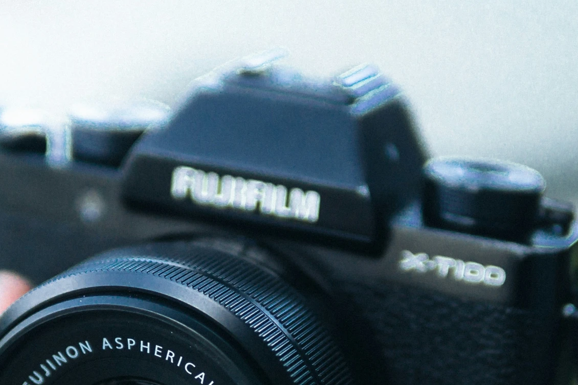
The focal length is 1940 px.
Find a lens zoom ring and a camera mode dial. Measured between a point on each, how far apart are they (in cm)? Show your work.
Lens zoom ring: pixel (274, 332), depth ≈ 31.0 cm
Camera mode dial: pixel (482, 197), depth ≈ 32.7 cm
Difference in the image plane ≈ 4.2 cm
Depth difference = 32.7 - 31.0 = 1.7 cm
Straight-line distance = √(difference in the image plane² + depth difference²) = √(4.2² + 1.7²) = 4.5 cm
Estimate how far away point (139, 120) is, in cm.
36.2
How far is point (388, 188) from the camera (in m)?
0.339
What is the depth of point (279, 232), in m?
0.340
